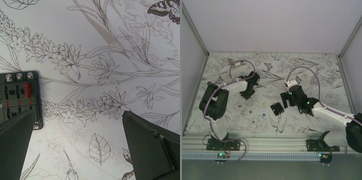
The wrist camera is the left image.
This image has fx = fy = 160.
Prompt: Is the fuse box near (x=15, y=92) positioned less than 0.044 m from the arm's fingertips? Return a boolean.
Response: false

